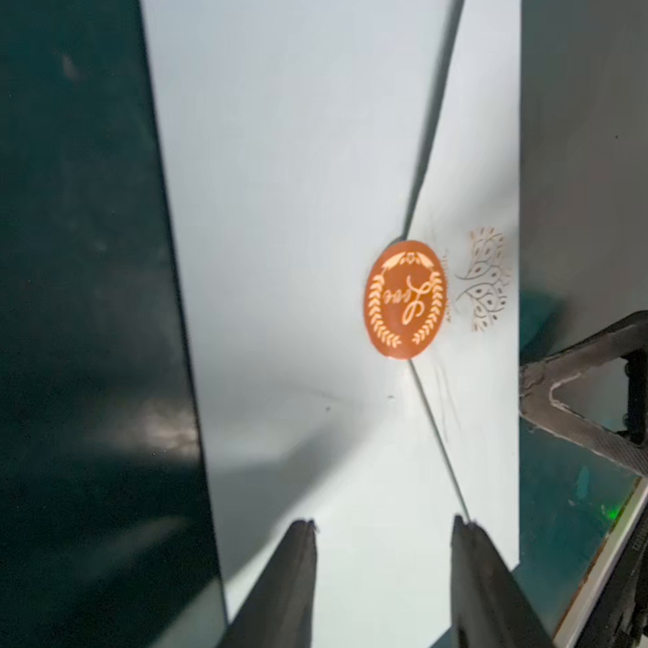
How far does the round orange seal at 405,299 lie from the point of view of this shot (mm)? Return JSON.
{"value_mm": 119}
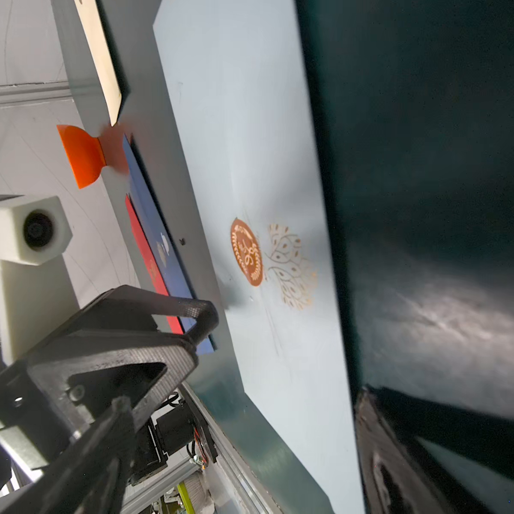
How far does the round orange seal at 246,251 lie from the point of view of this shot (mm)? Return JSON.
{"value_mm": 136}
